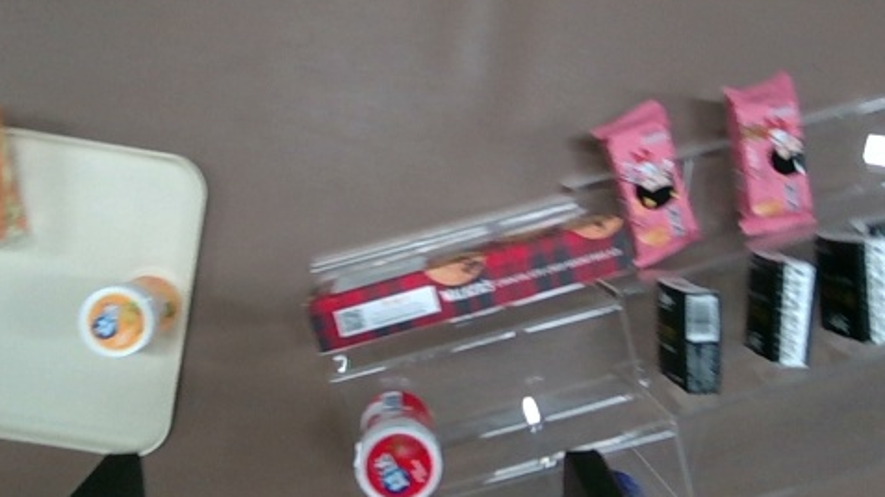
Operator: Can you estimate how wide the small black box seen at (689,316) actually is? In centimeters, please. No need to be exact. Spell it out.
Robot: four centimetres
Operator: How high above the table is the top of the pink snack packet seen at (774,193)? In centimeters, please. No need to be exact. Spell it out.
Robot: seven centimetres
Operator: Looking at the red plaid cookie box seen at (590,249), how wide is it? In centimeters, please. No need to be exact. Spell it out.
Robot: four centimetres
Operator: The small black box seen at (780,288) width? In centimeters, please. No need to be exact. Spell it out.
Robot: four centimetres
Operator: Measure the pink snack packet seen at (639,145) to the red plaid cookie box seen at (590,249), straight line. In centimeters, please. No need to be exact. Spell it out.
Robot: ten centimetres
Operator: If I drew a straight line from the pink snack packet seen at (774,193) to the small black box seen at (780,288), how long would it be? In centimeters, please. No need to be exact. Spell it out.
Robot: ten centimetres
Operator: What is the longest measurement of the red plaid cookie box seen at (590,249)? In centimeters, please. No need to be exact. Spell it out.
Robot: twenty-three centimetres
